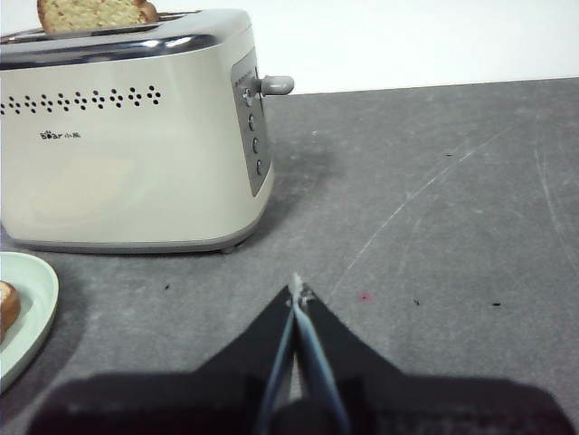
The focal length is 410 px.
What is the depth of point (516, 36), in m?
0.67
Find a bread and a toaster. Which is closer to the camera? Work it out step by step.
Bread: pixel (61, 15), depth ≈ 35.1 cm
Toaster: pixel (136, 151), depth ≈ 30.5 cm
Compare the depths: 30.5 < 35.1
Answer: toaster
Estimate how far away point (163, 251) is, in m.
0.36
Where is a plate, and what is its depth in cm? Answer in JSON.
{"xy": [29, 274], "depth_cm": 33.8}
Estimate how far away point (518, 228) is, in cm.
35.9
